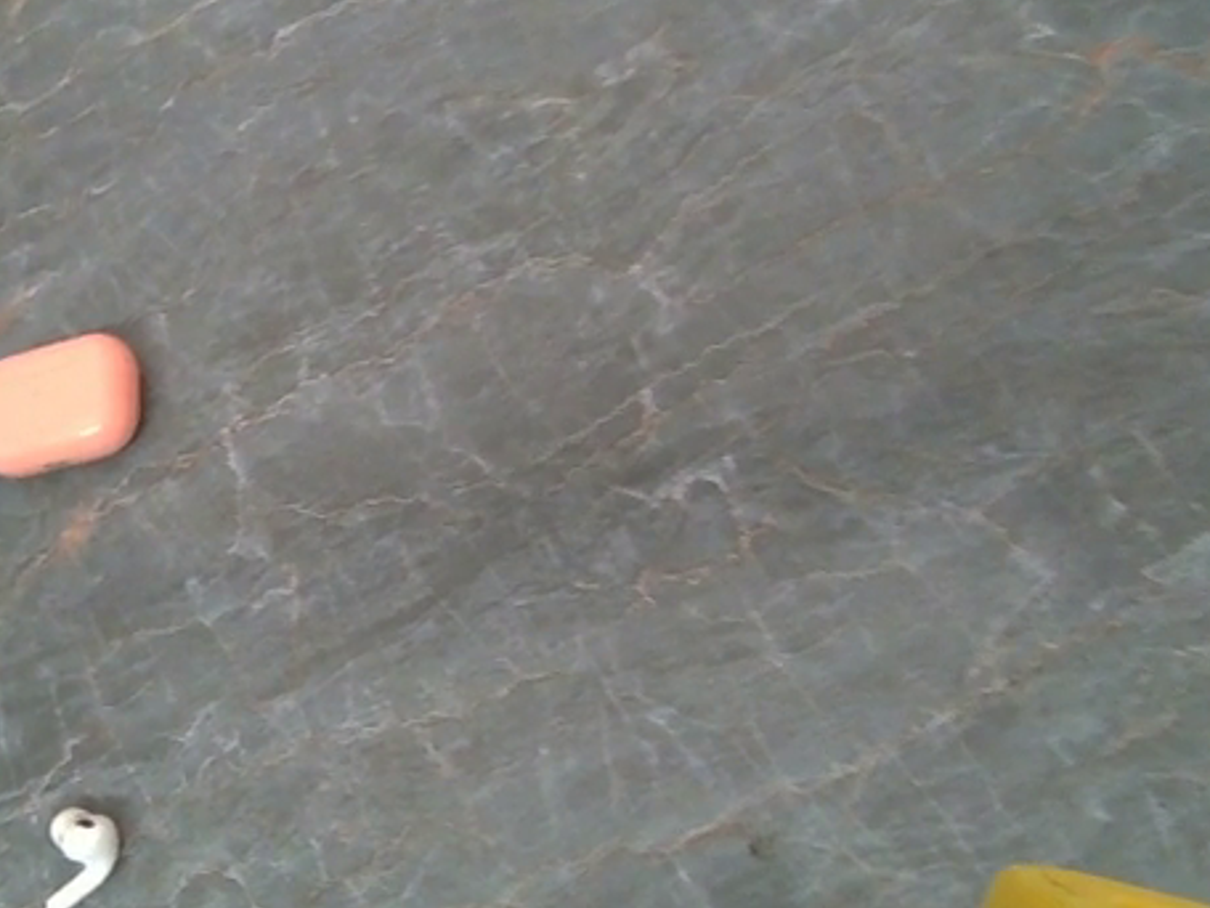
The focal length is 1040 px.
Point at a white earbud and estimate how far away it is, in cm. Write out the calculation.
Pixel: (80, 834)
Edge pixels: (80, 900), (86, 810)
Size in the image = sqrt((86 - 80)^2 + (900 - 810)^2) = 90 px
Physical size ≈ 2.7 cm
Distance = focal length * physical size / size in the image = 1040 * 2.7 / 90 = 31.2 cm
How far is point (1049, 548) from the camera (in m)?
0.27
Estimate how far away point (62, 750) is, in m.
0.33
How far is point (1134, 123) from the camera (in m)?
0.30
